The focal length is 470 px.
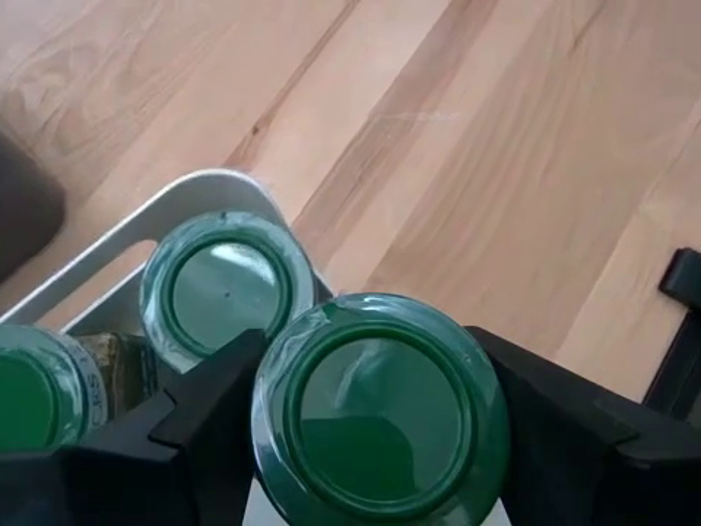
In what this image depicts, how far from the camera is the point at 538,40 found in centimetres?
27.2

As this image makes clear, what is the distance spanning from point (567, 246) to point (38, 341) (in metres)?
0.232

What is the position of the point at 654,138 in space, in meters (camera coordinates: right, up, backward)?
(0.162, 0.067, -0.265)

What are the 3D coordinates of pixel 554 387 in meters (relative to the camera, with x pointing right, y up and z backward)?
(0.031, -0.019, -0.074)

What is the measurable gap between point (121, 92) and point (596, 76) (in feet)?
0.847

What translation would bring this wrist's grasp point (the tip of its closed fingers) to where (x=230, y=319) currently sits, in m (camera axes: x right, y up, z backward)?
(-0.030, 0.007, -0.002)

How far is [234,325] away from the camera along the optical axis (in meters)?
0.111

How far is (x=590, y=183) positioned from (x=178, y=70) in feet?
0.742

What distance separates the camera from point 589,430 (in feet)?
0.205

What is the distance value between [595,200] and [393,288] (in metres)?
0.116

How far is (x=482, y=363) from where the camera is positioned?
0.082 meters

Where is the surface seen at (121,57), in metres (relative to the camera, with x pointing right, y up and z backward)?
(-0.125, 0.112, -0.248)

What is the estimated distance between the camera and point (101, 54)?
0.248 m

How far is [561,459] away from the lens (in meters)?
0.068

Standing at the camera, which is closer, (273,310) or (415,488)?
(415,488)

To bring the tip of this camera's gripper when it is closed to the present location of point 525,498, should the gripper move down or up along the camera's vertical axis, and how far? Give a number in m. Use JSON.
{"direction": "down", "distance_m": 0.018}

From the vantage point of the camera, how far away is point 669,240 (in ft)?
0.830

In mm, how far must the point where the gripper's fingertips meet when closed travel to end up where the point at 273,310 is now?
22

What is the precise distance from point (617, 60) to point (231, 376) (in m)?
0.289

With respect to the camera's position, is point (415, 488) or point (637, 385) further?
point (637, 385)

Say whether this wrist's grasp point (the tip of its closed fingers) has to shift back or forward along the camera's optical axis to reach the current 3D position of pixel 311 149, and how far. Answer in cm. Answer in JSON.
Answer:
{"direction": "forward", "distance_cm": 13.7}

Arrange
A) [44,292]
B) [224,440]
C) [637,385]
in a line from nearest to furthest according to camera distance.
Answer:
1. [224,440]
2. [44,292]
3. [637,385]

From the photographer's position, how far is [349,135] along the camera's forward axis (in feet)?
0.820

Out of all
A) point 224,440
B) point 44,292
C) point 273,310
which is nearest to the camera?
point 224,440

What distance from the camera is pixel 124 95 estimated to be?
9.61 inches

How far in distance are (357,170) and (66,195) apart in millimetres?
150
